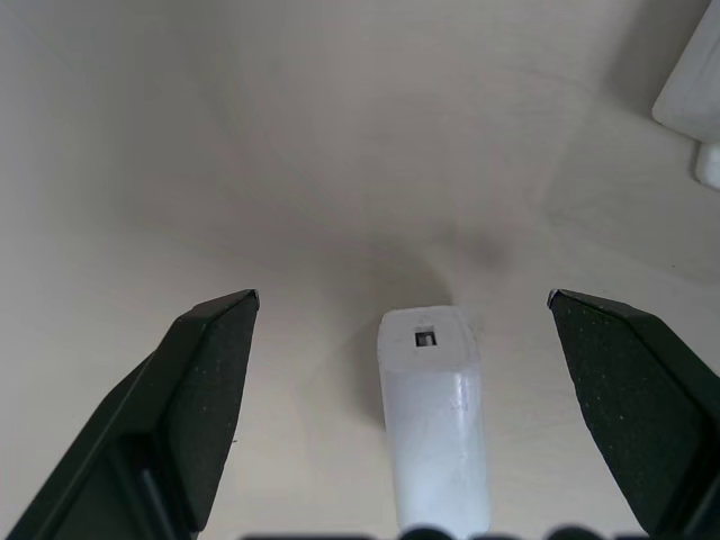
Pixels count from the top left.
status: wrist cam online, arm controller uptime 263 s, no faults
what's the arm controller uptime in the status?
The arm controller uptime is 263 s.
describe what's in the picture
Two dark gripper jaws are open on either side of a white, rounded block-like object with a small dark rectangular opening on its end, on a pale surface with part of another white object at the upper right.
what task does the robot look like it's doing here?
Probably picking up a white object
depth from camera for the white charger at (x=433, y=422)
10.3 cm.
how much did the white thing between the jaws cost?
I can't tell its price from a photo.
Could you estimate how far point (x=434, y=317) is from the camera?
11.4 cm.
